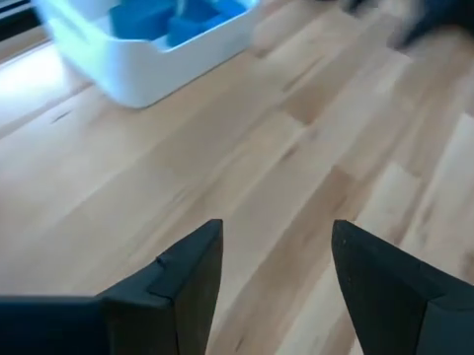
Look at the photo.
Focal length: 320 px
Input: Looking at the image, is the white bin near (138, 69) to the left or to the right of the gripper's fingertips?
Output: Left.
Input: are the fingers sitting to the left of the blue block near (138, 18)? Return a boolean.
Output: False
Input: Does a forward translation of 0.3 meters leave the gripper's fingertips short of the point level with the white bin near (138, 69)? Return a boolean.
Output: False
